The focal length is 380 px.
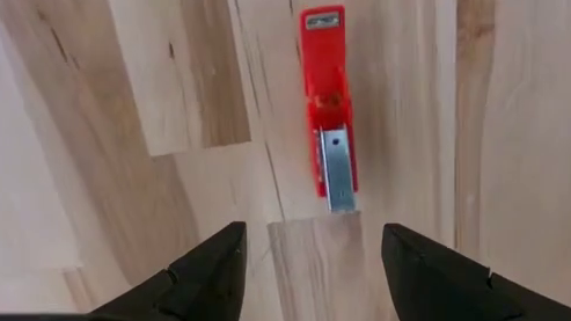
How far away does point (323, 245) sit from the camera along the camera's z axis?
0.179m

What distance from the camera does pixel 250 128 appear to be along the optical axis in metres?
0.161

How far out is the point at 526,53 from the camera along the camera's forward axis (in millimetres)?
160

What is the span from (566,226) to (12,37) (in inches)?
10.29

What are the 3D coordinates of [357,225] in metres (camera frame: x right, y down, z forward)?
(0.034, 0.031, 0.177)

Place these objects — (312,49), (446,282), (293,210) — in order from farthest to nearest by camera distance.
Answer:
(293,210), (312,49), (446,282)

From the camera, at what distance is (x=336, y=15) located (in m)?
0.140

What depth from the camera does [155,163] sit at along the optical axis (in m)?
0.162

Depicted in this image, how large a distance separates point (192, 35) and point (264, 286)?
119 mm

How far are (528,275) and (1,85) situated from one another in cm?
26.0

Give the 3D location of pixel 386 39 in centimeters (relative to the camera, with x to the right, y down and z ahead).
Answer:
(4.1, -4.9, 15.5)

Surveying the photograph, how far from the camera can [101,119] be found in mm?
156

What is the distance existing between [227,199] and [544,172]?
5.85 inches

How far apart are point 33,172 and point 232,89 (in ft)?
0.307

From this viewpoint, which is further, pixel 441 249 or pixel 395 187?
pixel 395 187

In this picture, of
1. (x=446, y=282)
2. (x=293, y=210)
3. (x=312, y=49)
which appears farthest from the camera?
(x=293, y=210)

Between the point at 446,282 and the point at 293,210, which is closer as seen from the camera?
the point at 446,282

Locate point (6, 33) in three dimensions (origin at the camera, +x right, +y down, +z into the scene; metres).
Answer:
(-0.107, -0.049, 0.145)

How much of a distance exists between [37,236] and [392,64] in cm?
17.5

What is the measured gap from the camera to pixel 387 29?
0.504ft

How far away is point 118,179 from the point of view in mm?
163

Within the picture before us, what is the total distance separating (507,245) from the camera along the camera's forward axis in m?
0.185

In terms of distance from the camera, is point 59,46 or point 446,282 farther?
point 59,46
